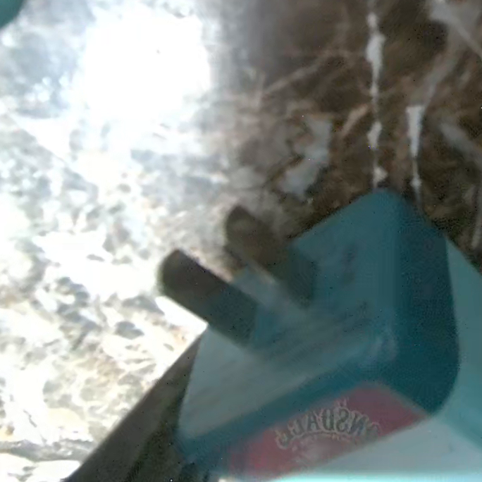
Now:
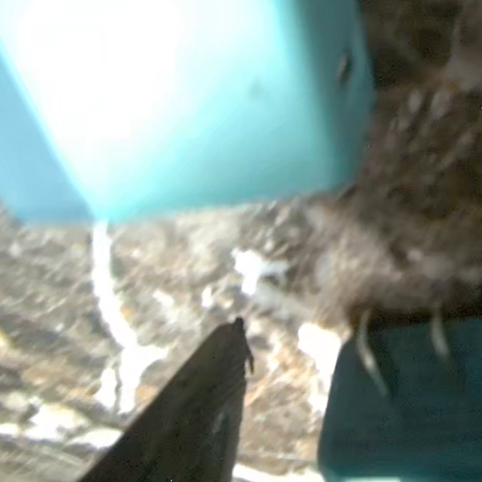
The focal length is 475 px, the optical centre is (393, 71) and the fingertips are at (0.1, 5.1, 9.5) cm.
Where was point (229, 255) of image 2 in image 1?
[33, 245]
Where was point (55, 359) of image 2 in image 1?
out of view
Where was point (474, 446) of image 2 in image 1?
[315, 358]
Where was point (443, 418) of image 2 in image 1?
[289, 339]
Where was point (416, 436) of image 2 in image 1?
[262, 370]
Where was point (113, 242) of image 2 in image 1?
out of view
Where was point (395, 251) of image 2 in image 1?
[195, 181]
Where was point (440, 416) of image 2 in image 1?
[286, 338]
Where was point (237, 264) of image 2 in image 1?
[47, 253]
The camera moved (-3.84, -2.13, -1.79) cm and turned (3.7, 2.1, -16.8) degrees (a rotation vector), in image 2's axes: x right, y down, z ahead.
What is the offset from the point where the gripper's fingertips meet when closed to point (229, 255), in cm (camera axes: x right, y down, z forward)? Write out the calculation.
Same point in image 1: (33, 245)
Lens distortion: small
Corrected for the turn = (33, 245) rotated by (-3.7, -2.1, 16.8) degrees = (-44, 165)
Disparity in x = -44 − 229 = -273 px
Pixels from centre = -44 − 393 = -437 px
Depth = (focal length × move right − pixels from centre × move ahead) ÷ disparity = (475 × (-3.84) − (-437) × (-1.79)) ÷ (-273) = (-1824 − 782.23) ÷ (-273) = -2606.23 ÷ (-273) = 9.5 cm
Right of the camera ≈ -3.3 cm
Down from the camera ≈ 3.4 cm
Offset = (right, down, depth) − fingertips = (-3.3, 3.4, 9.5) − (0.1, 5.1, 9.5) = (-3.4, -1.7, 0.0) cm
Would closing now pinch that exact spot? maybe
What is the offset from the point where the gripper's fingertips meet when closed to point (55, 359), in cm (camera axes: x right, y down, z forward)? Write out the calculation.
Same point in image 1: out of view, so can't triangulate
Depth by eye ≈ 12.0 cm
Right of the camera ≈ -8.6 cm
Down from the camera ≈ 6.8 cm
Offset = (right, down, depth) − fingertips = (-8.6, 6.8, 12.0) − (0.1, 5.1, 9.5) = (-8.7, 1.7, 2.5) cm
Would closing now pinch that exact spot? no
